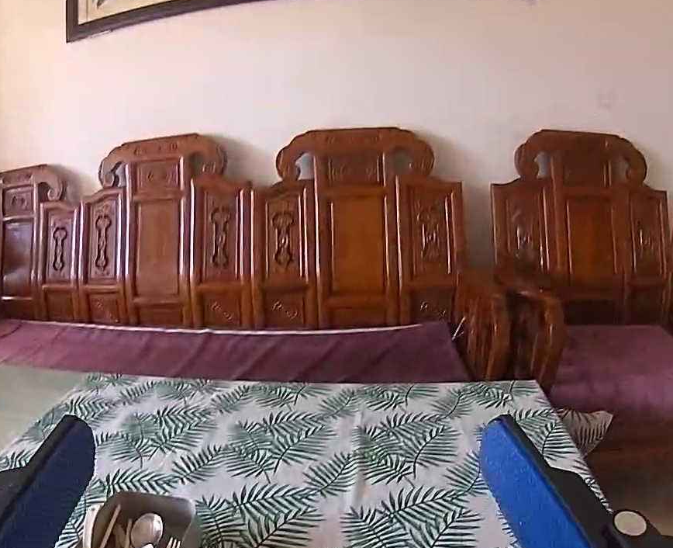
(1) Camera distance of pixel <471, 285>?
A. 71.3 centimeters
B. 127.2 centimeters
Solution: B. 127.2 centimeters
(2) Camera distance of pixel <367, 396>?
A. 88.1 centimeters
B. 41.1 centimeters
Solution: A. 88.1 centimeters
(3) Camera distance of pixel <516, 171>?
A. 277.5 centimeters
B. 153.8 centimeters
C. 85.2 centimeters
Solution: B. 153.8 centimeters
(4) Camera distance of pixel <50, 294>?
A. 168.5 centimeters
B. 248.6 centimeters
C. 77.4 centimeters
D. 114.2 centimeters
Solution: A. 168.5 centimeters
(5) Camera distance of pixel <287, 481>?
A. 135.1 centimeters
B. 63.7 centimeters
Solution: B. 63.7 centimeters
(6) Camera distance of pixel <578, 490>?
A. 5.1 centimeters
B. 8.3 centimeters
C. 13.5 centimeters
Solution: B. 8.3 centimeters
